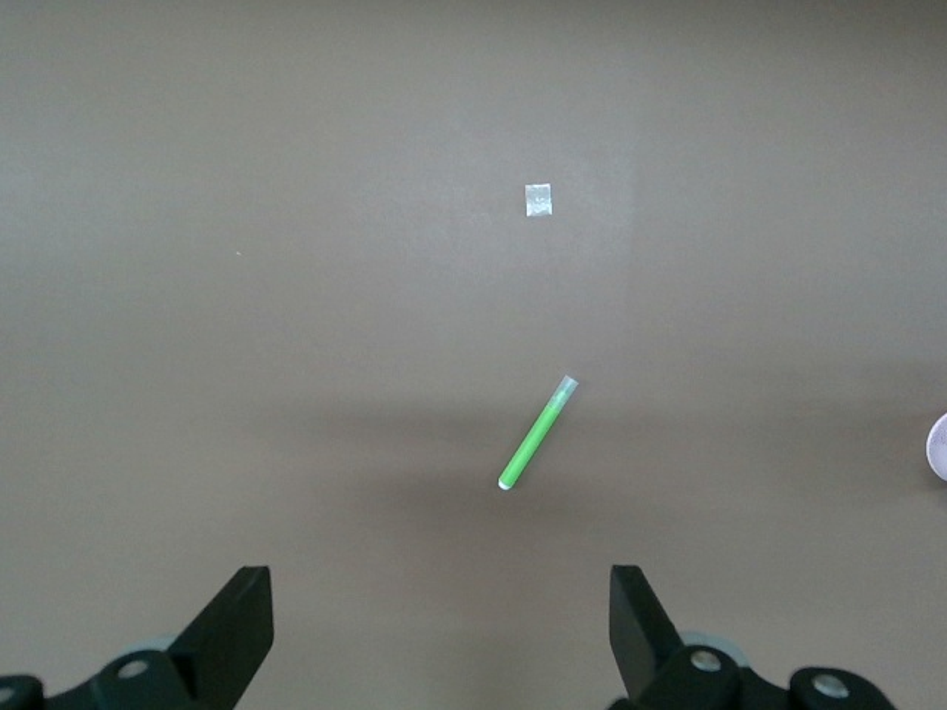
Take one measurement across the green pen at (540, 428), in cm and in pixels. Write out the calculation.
True size: about 13.1 cm
Edge pixels: (502, 488), (572, 379)
Apparent size = sqrt((572 - 502)^2 + (488 - 379)^2) = 130 px
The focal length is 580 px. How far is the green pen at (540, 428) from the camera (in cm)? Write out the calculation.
Distance from the camera = focal length * true size / apparent size = 580 * 13.1 / 130 = 58.4 cm
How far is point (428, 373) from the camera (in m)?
0.576
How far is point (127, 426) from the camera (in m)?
0.598
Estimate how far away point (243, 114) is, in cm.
55.1
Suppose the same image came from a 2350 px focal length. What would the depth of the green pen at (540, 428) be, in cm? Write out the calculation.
Distance from the camera = focal length * true size / apparent size = 2350 * 13.1 / 130 = 236.8 cm
